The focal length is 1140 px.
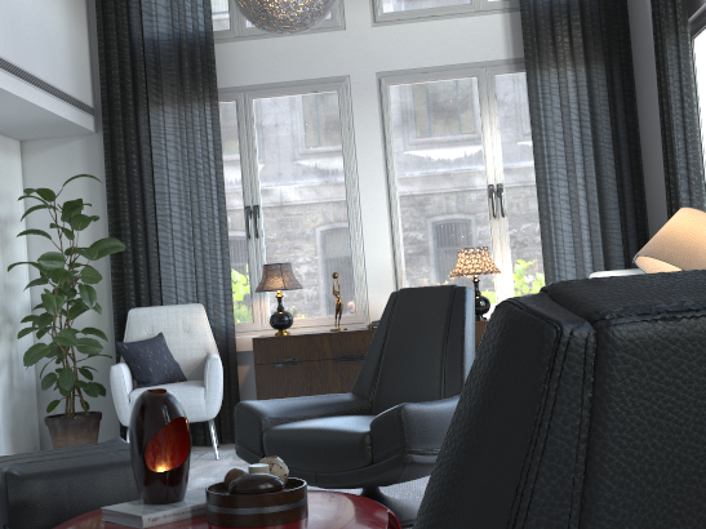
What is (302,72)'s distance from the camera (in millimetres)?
6723

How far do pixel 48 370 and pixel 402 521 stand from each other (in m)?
3.47

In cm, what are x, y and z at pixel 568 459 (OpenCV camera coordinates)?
(16, 14, 85)

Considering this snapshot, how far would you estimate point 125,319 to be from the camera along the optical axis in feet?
21.9

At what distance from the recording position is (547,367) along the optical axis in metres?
0.83

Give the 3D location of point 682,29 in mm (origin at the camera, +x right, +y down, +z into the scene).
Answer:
(1617, -1163, 5738)

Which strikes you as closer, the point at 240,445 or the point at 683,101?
the point at 240,445

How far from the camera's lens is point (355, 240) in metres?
6.68

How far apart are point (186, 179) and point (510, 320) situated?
5.88 m

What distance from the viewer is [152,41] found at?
21.9ft

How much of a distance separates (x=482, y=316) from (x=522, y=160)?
101 cm

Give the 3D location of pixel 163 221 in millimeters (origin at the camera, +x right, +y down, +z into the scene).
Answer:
(-1111, -253, 6637)

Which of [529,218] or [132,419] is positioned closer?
[132,419]

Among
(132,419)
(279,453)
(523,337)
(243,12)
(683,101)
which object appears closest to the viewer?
(523,337)

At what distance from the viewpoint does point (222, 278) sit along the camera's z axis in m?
6.62

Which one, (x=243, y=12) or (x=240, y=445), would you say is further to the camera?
(x=243, y=12)

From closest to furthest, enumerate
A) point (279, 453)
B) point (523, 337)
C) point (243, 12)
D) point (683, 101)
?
point (523, 337) < point (279, 453) < point (243, 12) < point (683, 101)

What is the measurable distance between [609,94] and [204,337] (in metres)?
2.65

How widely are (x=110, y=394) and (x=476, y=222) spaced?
239 cm

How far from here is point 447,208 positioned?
668 centimetres

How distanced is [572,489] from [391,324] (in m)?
3.66

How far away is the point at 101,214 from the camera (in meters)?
6.78

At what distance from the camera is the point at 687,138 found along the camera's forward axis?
587 cm
